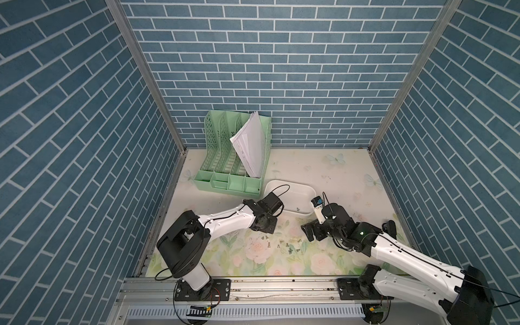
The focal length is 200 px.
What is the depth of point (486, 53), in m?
0.606
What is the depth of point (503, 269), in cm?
57.5
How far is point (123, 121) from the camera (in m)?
0.763
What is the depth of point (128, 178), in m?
0.787
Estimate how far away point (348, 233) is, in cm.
60.1
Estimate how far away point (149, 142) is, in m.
0.927
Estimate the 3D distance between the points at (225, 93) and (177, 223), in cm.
71.4
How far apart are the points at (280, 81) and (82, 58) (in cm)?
70.8
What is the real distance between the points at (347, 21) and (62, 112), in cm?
96.8
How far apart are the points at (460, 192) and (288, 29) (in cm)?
86.3
